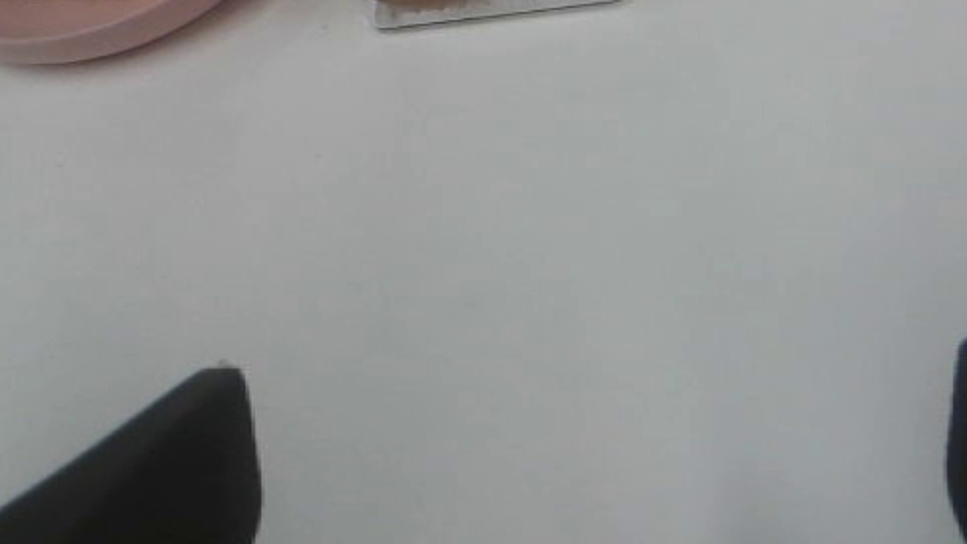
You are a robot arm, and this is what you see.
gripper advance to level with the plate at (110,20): 36 cm
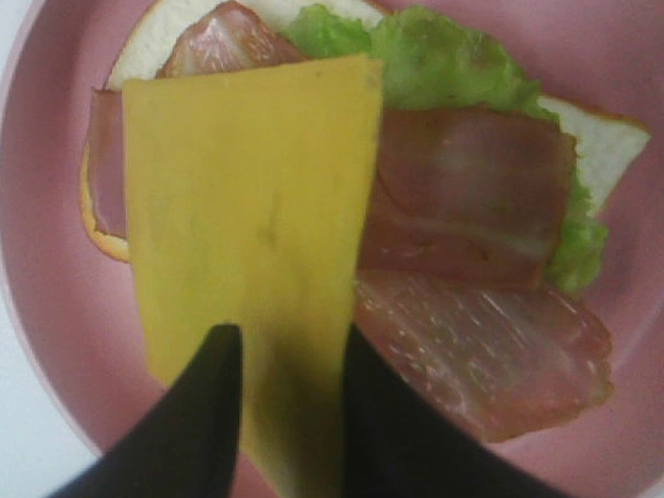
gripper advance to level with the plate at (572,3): 7 cm
